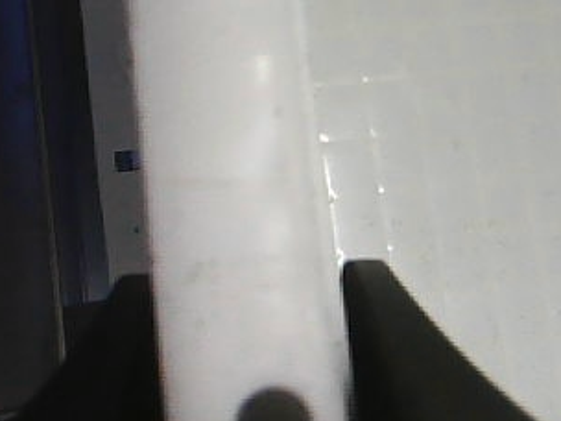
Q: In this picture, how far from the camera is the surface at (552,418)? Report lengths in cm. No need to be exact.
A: About 30 centimeters
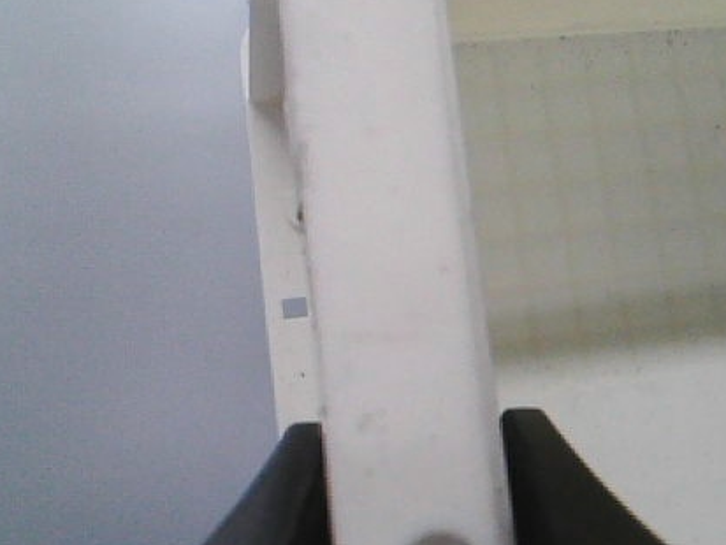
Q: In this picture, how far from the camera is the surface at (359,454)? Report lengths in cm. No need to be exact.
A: About 8 centimeters
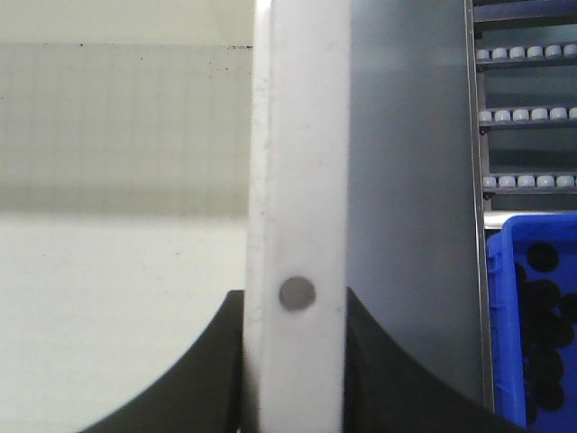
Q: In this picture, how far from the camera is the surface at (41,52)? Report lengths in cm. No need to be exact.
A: About 31 centimeters
